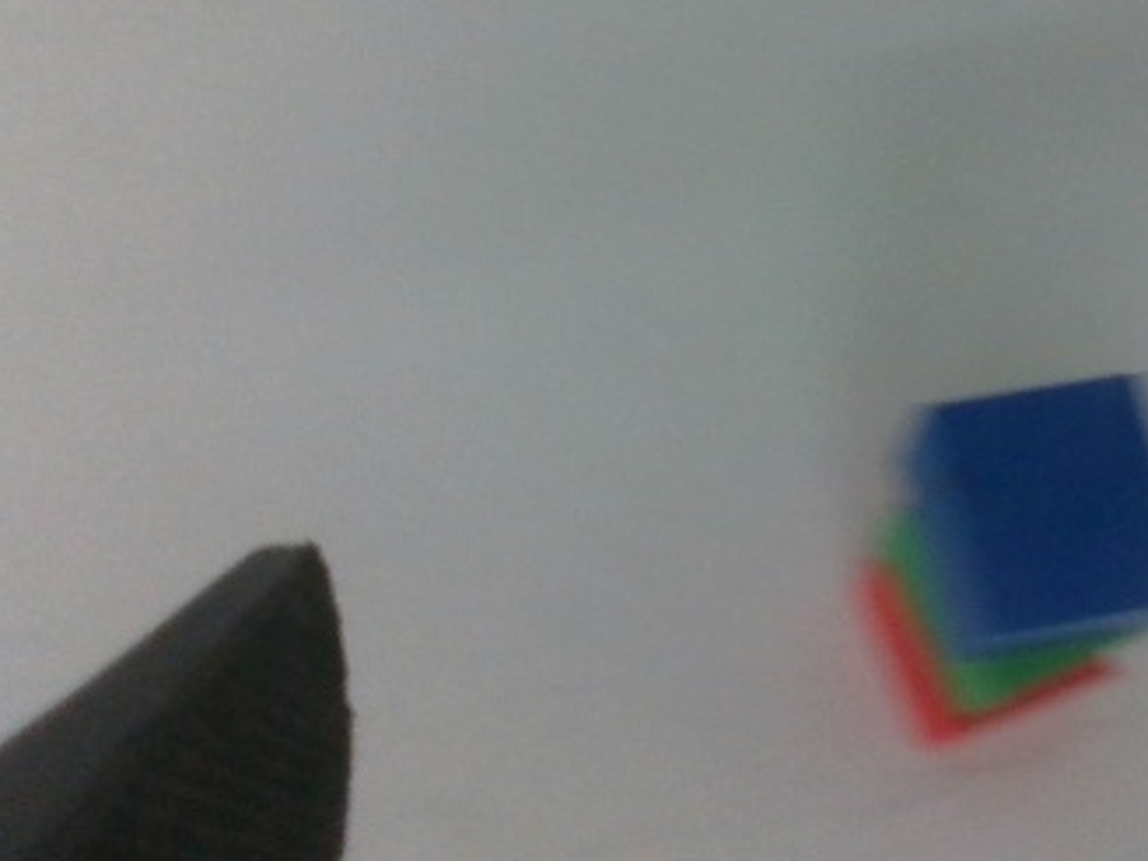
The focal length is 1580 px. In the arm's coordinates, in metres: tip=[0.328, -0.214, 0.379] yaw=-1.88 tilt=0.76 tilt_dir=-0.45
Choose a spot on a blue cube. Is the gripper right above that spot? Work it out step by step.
Blue cube: at (1065, 509)
Going straight down, the gripper lands at: (672, 825)
Offset right in the picture ~ 0.076 m
Offset up in the picture ~ 0.055 m
Picture right, in the arm's axes = (cos(yaw), sin(yaw)) = (cos(-1.88), sin(-1.88)) = (-0.304, -0.953)
Picture up, in the arm's axes = (-sin(yaw), cos(yaw)) = (0.953, -0.304)
Move = offset right * picture right + offset up * picture up = 0.076 * (-0.304, -0.953) + 0.055 * (0.953, -0.304) = (0.029, -0.089) m
Target = tip + move = (0.328, -0.214) + (0.029, -0.089) = (0.357, -0.303) m
Distance to move = sqrt(0.029**2 + (-0.089)**2) = 0.094 m
Lined up (within 0.02 m)? 0.094 >= 0.02, so no
